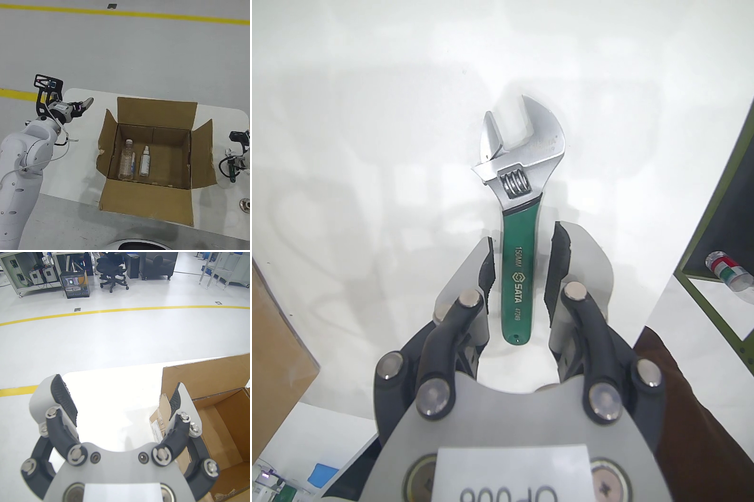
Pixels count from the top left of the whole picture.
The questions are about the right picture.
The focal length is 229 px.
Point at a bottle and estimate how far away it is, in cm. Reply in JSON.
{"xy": [735, 281], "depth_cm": 57.9}
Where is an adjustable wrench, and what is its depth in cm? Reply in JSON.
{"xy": [520, 199], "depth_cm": 10.8}
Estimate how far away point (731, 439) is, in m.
0.43
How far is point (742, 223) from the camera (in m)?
0.61
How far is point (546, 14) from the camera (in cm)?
7.9
